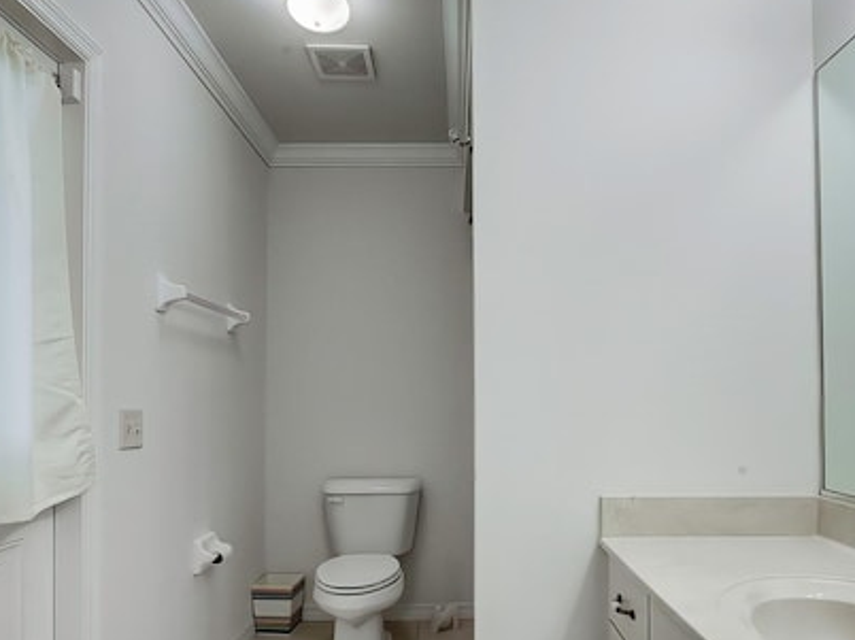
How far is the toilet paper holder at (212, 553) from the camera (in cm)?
196.2
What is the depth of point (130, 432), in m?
1.537
